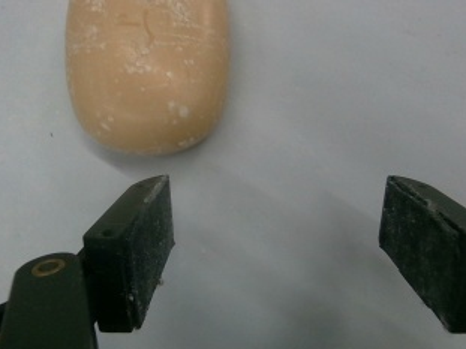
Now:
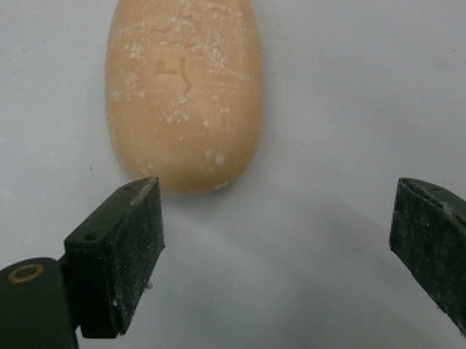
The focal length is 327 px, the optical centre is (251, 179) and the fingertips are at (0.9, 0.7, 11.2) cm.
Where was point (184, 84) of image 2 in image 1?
[147, 36]
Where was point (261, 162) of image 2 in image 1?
[230, 125]
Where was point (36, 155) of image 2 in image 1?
out of view
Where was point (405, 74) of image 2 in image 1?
[372, 40]
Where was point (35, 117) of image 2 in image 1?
out of view
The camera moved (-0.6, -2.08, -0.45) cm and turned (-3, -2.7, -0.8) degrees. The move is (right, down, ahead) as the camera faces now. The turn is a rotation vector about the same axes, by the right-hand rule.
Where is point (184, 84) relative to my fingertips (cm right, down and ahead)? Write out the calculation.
In image 1: (147, 36)
Lens distortion: small
Corrected for the turn = (147, 36) rotated by (3, 2.7, 0.8) degrees = (164, 16)
Parallax in y = 16 - 84 = -68 px
Pixels from centre = 16 - 179 = -163 px
Depth = (focal length · move down - pixels from centre · move ahead) / parallax = (327 · (-2.08) - (-163) · (-0.45)) / (-68) = (-680.16 - 73.35) / (-68) = -753.51 / (-68) = 11.1 cm
Right of the camera = (x - centre x) · depth / focal length = (184 - 251) · 11.1 / 327 = -2.3 cm
Down from the camera = (y - centre y) · depth / focal length = (84 - 179) · 11.1 / 327 = -3.2 cm
From the fingertips = (right, down, depth) - fingertips = (-2.3, -3.2, 11.1) - (0.9, 0.7, 11.2) = (-3.2, -3.9, -0.1) cm
Is that point where the fingertips would close? no
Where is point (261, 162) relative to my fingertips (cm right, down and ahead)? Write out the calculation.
In image 1: (230, 125)
Lens distortion: small
Corrected for the turn = (230, 125) rotated by (3, 2.7, 0.8) degrees = (246, 107)
Parallax in y = 107 - 162 = -55 px
Pixels from centre = 107 - 179 = -72 px
Depth = (focal length · move down - pixels from centre · move ahead) / parallax = (327 · (-2.08) - (-72) · (-0.45)) / (-55) = (-680.16 - 32.4) / (-55) = -712.56 / (-55) = 13.0 cm
Right of the camera = (x - centre x) · depth / focal length = (261 - 251) · 13.0 / 327 = 0.4 cm
Down from the camera = (y - centre y) · depth / focal length = (162 - 179) · 13.0 / 327 = -0.7 cm
From the fingertips = (right, down, depth) - fingertips = (0.4, -0.7, 13.0) - (0.9, 0.7, 11.2) = (-0.5, -1.4, 1.8) cm
Is that point where the fingertips would close? no
